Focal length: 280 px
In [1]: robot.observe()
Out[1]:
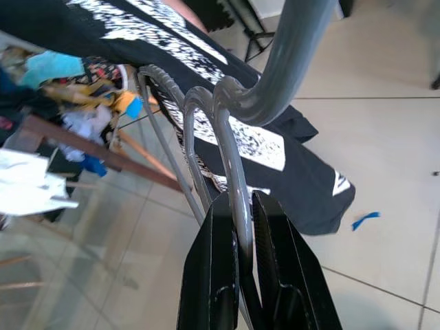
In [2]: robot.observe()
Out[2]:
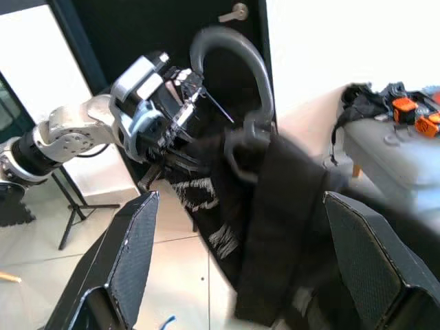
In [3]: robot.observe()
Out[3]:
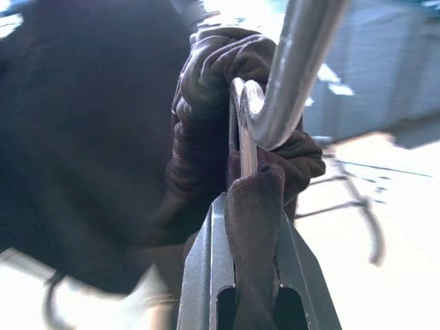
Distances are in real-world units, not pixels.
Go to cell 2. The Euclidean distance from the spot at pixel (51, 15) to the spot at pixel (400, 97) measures 1384 millimetres.
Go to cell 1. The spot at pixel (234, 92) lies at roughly 71 millimetres from the camera.
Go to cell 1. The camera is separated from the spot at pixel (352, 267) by 753 millimetres.
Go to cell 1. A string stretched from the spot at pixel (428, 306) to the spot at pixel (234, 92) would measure 813 millimetres.
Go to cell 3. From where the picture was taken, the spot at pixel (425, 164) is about 1014 millimetres away.
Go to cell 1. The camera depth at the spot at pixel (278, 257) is 68 millimetres.
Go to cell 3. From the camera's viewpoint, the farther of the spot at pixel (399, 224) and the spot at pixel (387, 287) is the spot at pixel (399, 224).
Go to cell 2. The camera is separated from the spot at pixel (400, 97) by 1112 millimetres.
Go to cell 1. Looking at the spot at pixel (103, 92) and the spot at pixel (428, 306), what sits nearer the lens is the spot at pixel (428, 306).
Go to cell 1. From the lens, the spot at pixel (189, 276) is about 68 millimetres away.
